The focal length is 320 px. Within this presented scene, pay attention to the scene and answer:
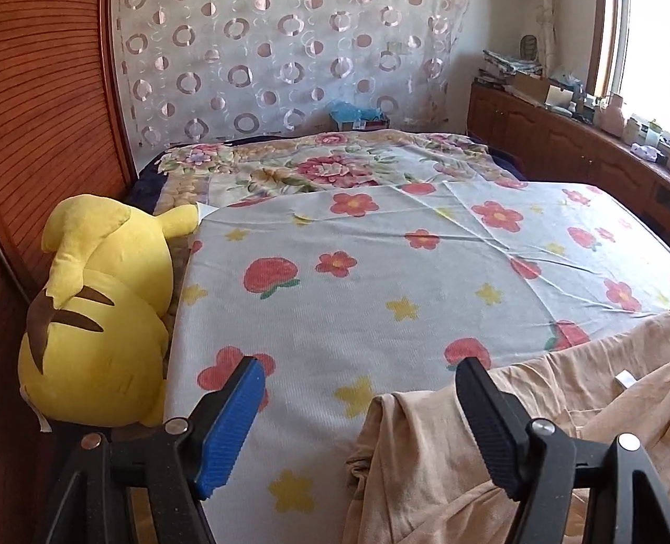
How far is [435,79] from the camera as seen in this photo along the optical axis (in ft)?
5.997

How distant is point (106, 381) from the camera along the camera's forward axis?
30.7 cm

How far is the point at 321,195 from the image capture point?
38.5cm

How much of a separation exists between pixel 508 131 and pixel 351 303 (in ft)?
6.685

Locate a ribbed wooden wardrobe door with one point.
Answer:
(26, 112)

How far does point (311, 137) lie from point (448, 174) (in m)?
0.620

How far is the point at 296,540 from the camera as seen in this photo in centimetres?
12.2

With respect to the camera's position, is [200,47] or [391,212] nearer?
[391,212]

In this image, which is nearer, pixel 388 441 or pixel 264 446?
pixel 388 441

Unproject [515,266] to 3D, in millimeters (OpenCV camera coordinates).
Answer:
(170, -6, 272)

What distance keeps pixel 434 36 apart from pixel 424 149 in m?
1.114

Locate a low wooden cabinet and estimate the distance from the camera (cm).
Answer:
(603, 154), 105.5 cm

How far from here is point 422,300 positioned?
24.3cm

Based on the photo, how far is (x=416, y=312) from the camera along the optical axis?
0.767ft

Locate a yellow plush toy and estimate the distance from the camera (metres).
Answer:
(96, 316), 0.340 metres

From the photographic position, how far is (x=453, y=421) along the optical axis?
151mm

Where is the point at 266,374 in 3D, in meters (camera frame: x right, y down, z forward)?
(-0.046, 0.067, 0.204)

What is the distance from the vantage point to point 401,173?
42.24 inches

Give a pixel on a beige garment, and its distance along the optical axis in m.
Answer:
(612, 411), 0.131 m

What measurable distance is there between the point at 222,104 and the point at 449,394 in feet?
6.787

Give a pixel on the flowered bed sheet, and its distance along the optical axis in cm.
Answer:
(420, 285), 25.5 cm

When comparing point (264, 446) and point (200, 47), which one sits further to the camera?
point (200, 47)
